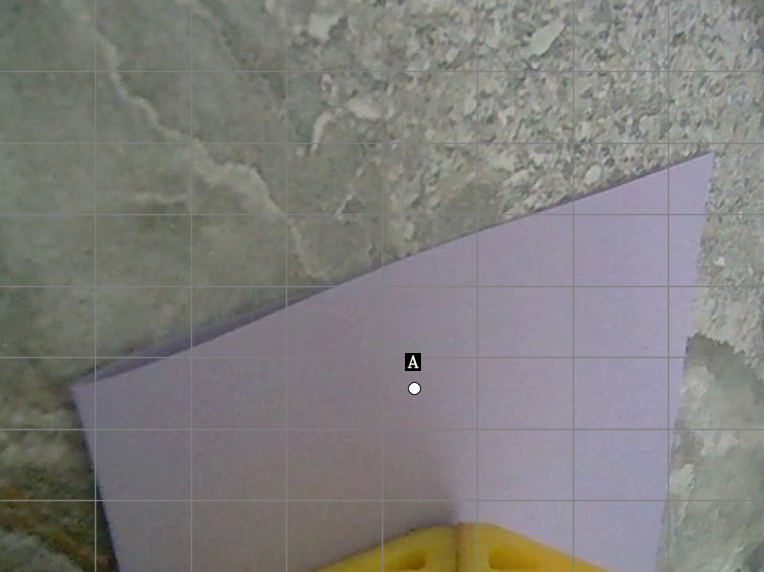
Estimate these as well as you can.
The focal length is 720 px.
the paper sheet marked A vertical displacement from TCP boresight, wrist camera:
up: 0.028 metres
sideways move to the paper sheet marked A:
left: 0.004 metres
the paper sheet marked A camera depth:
0.080 metres
